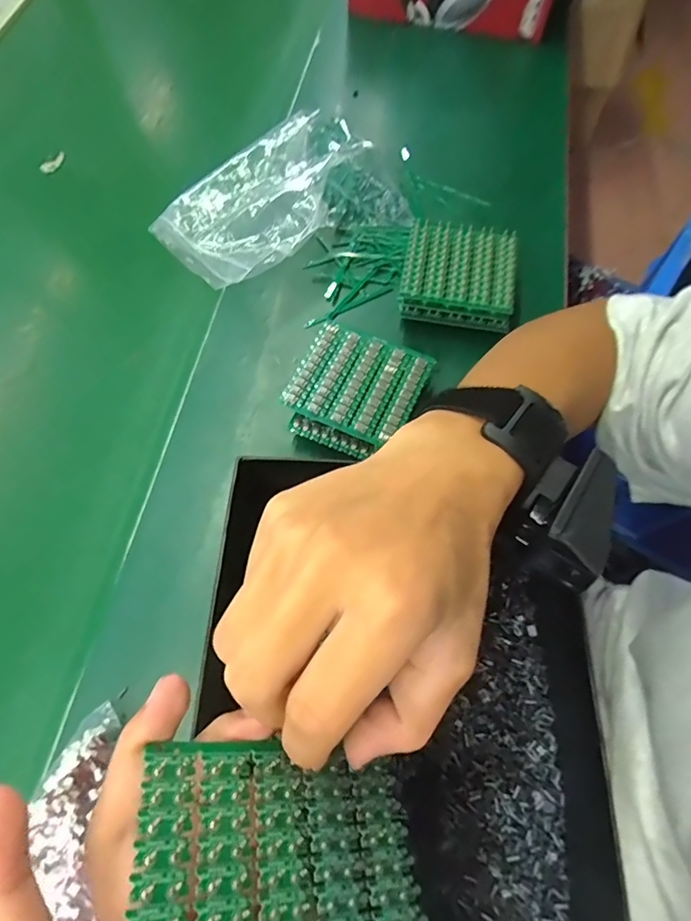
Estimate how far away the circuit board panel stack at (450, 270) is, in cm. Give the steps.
Endpoints: (402, 270), (515, 285)
Actual span: about 9.5 cm
Apparent span = sqrt((515 - 402)^2 + (285 - 270)^2) = 114 px
Focal length: about 500 px
Depth = focal length * actual span / apparent span = 500 * 9.5 / 114 = 41.7 cm
